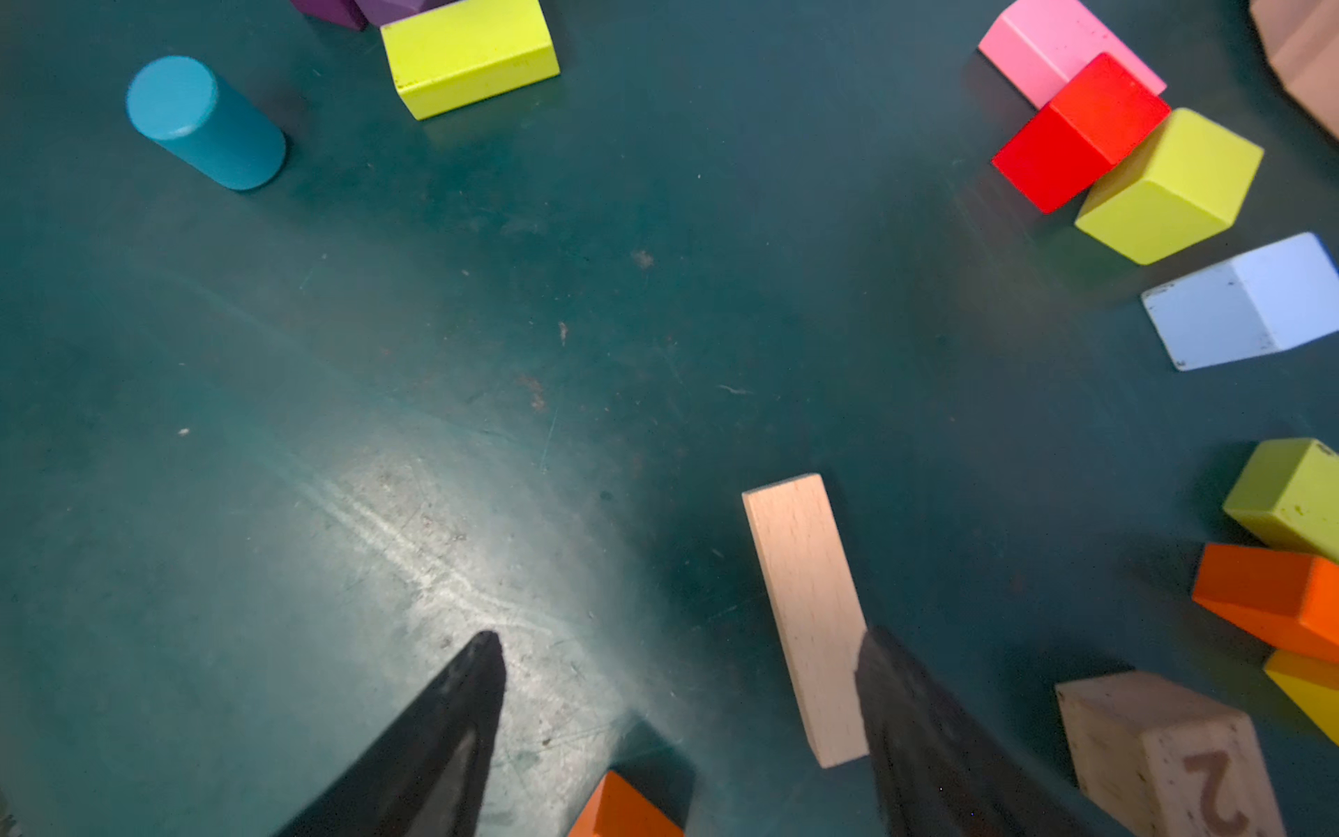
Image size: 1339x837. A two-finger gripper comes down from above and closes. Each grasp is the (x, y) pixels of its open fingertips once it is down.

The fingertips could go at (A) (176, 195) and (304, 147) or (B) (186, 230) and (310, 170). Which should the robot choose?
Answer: A

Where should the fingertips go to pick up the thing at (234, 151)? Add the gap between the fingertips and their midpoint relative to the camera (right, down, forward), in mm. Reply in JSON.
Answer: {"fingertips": [[181, 197], [282, 93]], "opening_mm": 52, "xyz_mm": [-165, -88, 176]}

